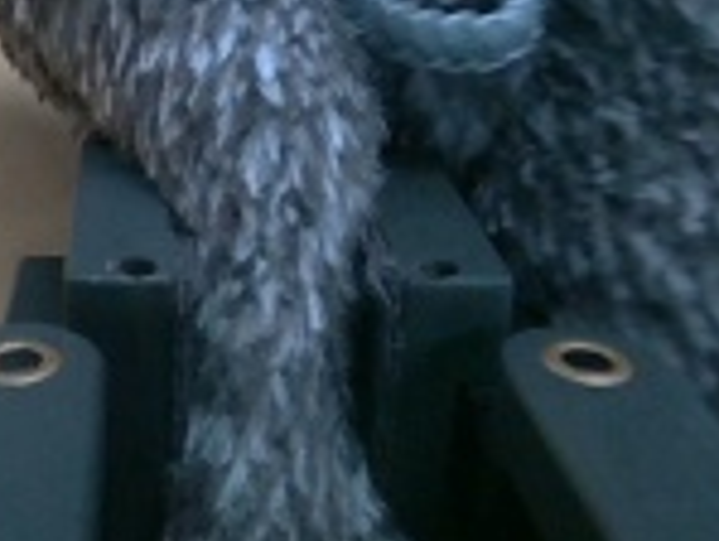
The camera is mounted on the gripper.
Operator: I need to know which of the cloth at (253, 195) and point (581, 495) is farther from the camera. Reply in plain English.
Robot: Looks like the cloth at (253, 195).
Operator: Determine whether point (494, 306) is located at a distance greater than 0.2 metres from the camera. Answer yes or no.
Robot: No
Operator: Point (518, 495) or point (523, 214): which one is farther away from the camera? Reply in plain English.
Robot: Point (523, 214), I'd say.
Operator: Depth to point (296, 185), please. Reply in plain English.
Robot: Looks like 0.089 metres.
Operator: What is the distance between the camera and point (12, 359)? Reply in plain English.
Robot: Estimated at 0.075 metres.
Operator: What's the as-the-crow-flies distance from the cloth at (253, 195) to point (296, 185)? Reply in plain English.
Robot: ~0.004 metres
